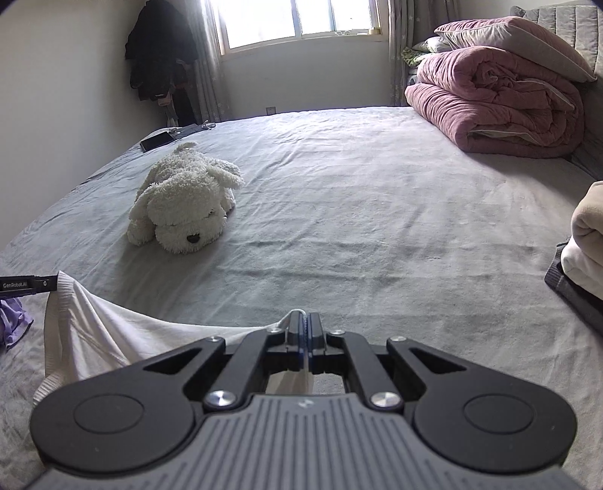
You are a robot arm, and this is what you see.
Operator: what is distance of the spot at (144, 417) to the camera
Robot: about 4.3 centimetres
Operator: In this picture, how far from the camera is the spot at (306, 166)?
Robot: about 62.9 centimetres
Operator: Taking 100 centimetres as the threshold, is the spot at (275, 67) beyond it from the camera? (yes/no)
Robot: yes
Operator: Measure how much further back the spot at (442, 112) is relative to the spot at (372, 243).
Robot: about 33.7 centimetres
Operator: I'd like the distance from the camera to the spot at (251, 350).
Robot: about 8.2 centimetres
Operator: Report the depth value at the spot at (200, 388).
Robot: about 6.4 centimetres
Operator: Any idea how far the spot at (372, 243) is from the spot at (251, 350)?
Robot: about 31.2 centimetres
